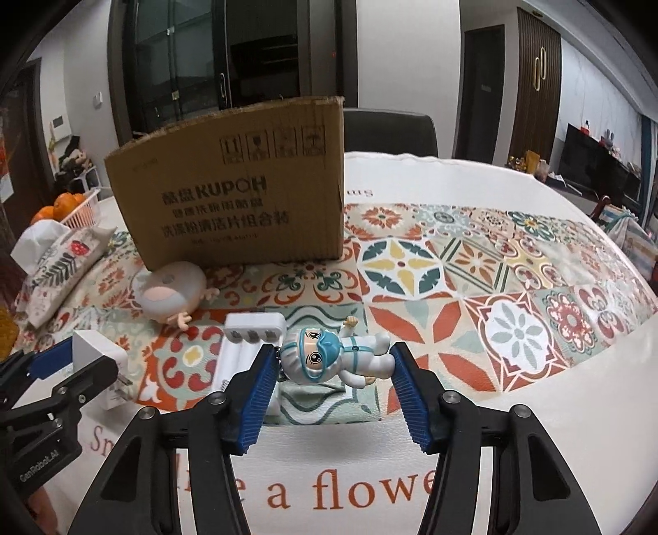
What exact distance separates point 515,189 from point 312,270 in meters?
0.52

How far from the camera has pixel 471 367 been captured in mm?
160

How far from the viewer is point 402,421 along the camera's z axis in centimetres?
13.7

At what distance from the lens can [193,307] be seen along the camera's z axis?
7.70 inches

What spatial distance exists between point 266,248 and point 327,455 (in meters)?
0.18

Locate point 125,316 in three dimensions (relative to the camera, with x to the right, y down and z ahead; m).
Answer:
(-0.219, 0.035, 0.201)

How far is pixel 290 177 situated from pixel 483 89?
3393 millimetres

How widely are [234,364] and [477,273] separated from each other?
0.795ft

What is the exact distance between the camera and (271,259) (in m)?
0.25

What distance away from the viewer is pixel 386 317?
20.0 cm

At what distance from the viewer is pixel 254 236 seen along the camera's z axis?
0.23 metres

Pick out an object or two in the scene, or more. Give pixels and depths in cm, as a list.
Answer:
- dark chair (388, 131): 66.9 cm

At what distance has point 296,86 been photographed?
246.5 cm

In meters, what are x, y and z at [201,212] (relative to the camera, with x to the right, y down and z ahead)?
(-0.118, -0.064, 0.200)

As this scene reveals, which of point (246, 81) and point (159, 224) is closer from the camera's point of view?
point (159, 224)

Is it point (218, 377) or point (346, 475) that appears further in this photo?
point (218, 377)

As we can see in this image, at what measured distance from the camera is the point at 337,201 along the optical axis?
8.06 inches

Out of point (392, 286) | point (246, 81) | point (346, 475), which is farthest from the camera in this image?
point (246, 81)
